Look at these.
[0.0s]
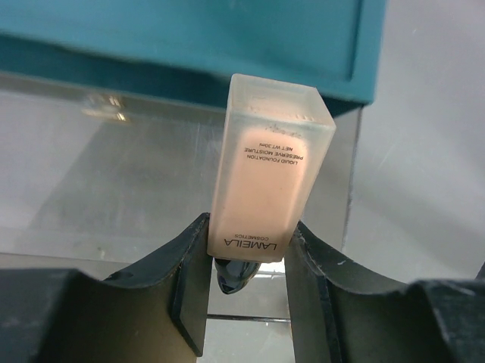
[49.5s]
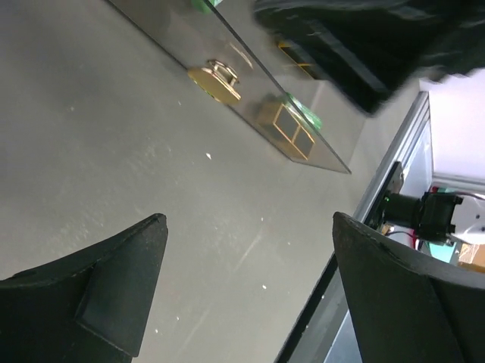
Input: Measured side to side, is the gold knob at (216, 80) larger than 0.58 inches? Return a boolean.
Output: true
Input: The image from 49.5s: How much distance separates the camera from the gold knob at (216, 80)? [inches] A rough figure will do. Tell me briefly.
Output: Looking through the camera, the gold knob at (216, 80) is about 7 inches away.
